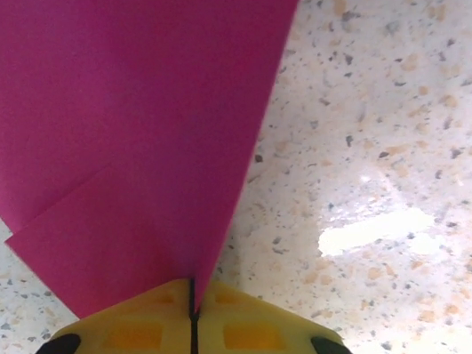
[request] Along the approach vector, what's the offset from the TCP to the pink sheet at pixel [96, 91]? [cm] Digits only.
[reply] 1.6
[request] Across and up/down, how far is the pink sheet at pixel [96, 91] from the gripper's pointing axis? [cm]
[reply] left by 2.4; up by 5.2
